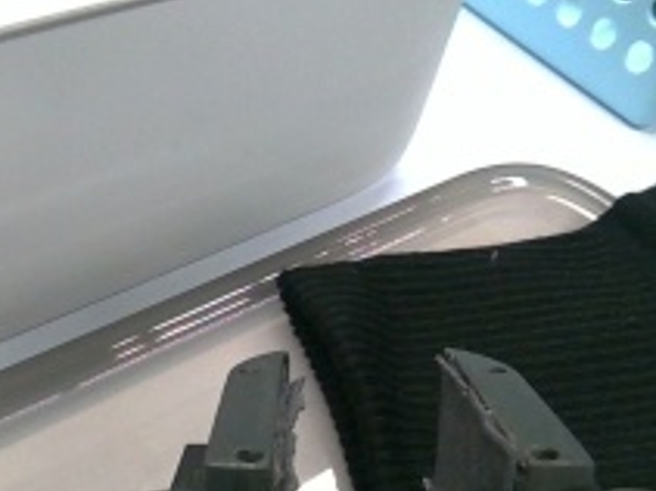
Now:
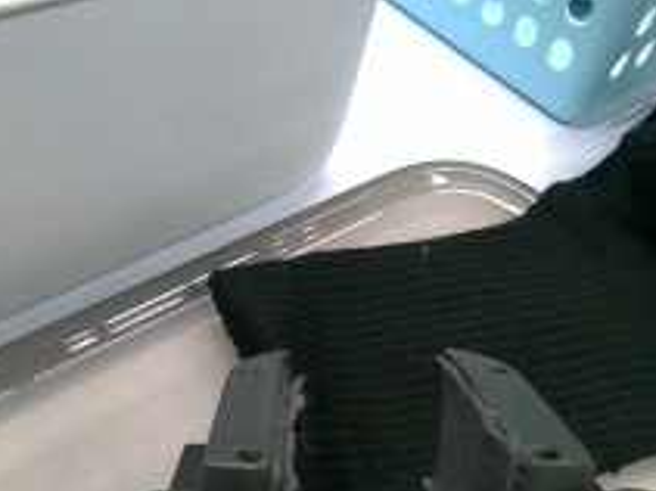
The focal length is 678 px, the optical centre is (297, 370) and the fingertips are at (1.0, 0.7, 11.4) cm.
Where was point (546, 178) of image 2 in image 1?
[620, 184]
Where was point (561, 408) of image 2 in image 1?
[629, 421]
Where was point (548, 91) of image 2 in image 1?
[624, 95]
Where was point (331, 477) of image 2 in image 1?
[401, 482]
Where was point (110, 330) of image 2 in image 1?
[161, 336]
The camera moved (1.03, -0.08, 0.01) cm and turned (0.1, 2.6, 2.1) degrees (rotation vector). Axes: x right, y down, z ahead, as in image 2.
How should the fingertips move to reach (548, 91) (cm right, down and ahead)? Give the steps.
In image 1: (624, 95)
Lens distortion: small
Corrected for the turn = (624, 95) rotated by (-0.1, -2.6, -2.1) degrees = (577, 91)
Disparity in x = 577 - 548 = 29 px
Pixels from centre = 577 - 297 = 280 px
Depth = (focal length · move right - pixels from centre · move ahead) / disparity = (678 · 1.03 - 280 · 0.01) / 29 = (698.34 - 2.8) / 29 = 695.54 / 29 = 24.0 cm
Right of the camera ≈ 9.0 cm
Down from the camera ≈ -10.0 cm
From the fingertips = (right, down, depth) - fingertips = (9.0, -10.0, 24.0) - (1.0, 0.7, 11.4) = (8.0, -10.7, 12.6) cm
Would the fingertips close on that exact spot? no
